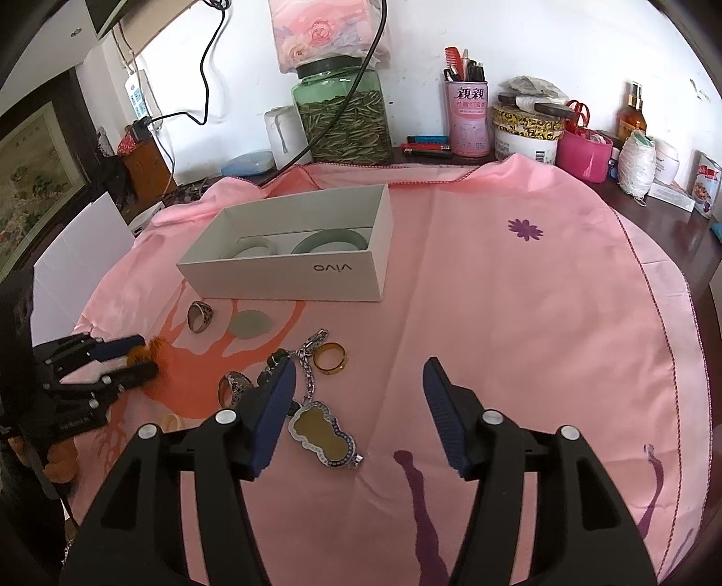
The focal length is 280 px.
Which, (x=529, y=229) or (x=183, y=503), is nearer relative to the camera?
(x=183, y=503)

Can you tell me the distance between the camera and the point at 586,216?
207mm

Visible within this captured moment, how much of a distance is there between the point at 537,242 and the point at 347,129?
0.251m

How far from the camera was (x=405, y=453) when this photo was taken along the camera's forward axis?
12.4cm

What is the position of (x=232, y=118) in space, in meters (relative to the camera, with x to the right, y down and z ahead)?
(-0.264, -0.370, 0.452)

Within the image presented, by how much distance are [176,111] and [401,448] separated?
29.95 inches

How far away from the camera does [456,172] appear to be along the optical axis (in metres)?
0.282

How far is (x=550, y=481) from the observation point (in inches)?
2.01

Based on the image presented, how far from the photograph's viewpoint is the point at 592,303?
152 mm

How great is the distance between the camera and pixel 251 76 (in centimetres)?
37.1

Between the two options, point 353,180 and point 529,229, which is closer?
point 529,229

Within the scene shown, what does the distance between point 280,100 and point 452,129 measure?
1.031ft

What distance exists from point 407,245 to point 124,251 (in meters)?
0.448

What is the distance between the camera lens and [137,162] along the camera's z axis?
4.781ft

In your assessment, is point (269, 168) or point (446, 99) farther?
point (269, 168)

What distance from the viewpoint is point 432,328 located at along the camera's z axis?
174 millimetres

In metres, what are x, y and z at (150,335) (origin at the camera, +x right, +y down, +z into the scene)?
(-0.217, 0.042, 0.227)

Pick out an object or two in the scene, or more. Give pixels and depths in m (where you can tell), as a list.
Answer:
- brown bottle [631,115]
- magenta tub [583,153]
- pink cloth [519,293]: 0.175 m
- round tin [525,135]: 0.258 m
- big green glass jar [340,121]
- power strip [138,97]
